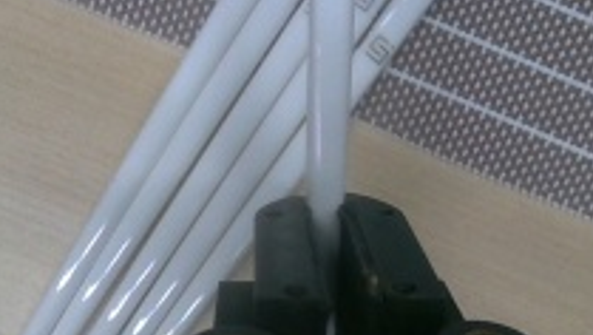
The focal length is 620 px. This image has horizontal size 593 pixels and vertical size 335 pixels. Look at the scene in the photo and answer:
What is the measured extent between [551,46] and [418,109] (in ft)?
0.101

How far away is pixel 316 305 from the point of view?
0.239 ft

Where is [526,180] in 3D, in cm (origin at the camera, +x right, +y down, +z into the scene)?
(5.2, 0.3, 14.2)

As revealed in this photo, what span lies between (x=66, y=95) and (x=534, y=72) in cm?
10.5

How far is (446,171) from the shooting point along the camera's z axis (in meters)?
0.143

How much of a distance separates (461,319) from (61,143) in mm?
104

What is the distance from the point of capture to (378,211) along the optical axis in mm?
93

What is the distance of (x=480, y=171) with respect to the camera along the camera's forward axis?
0.142m

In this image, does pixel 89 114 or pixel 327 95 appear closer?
pixel 327 95

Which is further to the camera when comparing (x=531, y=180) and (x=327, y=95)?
(x=531, y=180)

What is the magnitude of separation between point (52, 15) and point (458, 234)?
0.105 meters

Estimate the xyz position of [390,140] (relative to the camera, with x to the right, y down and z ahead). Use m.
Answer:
(0.021, -0.006, 0.141)

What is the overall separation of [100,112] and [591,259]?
0.390 feet

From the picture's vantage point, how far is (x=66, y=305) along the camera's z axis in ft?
0.479

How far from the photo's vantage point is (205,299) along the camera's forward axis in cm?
14.8

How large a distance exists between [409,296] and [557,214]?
8.5 centimetres

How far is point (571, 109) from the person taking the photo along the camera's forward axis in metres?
0.139

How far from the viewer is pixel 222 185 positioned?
0.455ft

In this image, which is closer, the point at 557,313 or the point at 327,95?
the point at 327,95

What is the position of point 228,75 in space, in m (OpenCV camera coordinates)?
(-0.015, -0.020, 0.133)

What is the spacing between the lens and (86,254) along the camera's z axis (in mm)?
142
